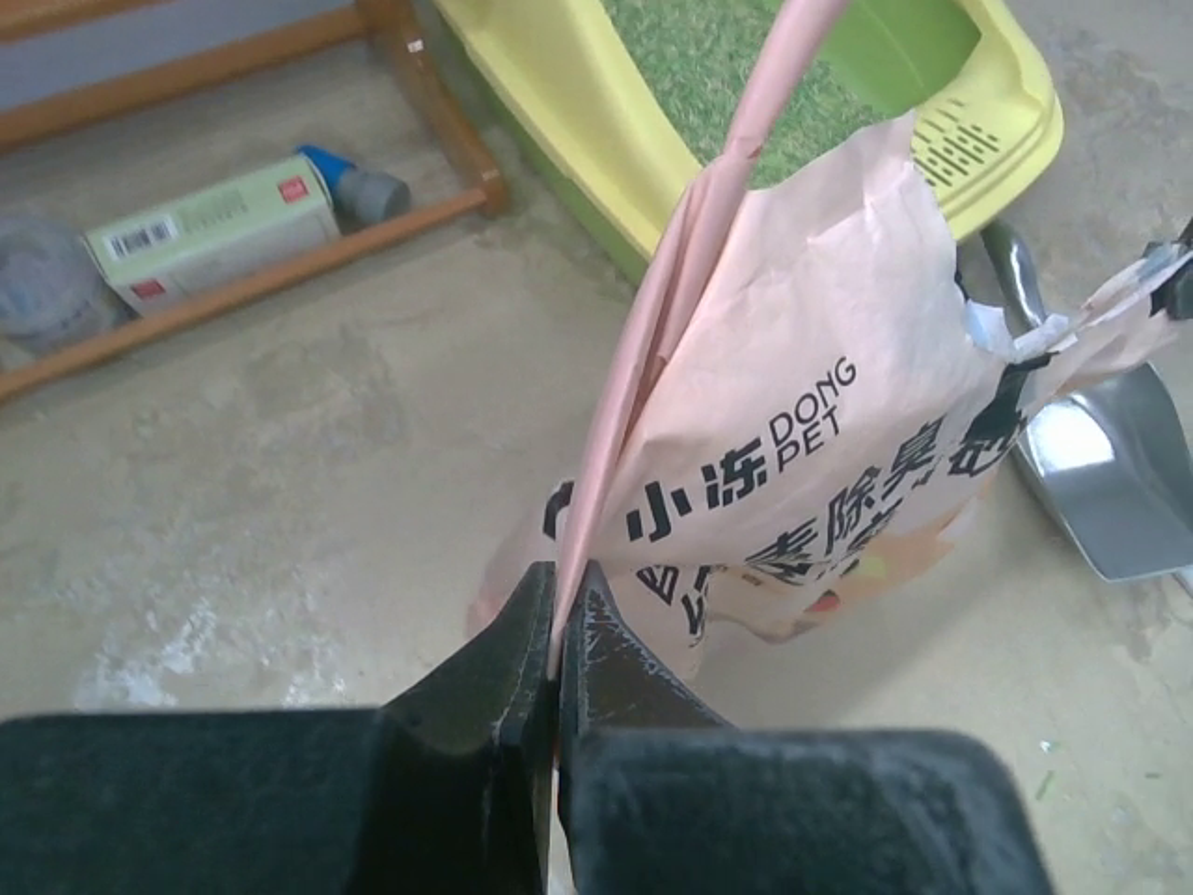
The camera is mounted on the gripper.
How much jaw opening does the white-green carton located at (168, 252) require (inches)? Just about 1.8 inches.
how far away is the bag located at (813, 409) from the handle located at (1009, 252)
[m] About 0.343 meters, straight-line.
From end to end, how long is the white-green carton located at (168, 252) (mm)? Maybe 112 millimeters.
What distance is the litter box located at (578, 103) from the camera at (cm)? That's 34.8 centimeters.
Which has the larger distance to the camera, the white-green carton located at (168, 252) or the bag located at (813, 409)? The white-green carton is further.
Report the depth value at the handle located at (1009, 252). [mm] Somewhere near 421 millimeters.
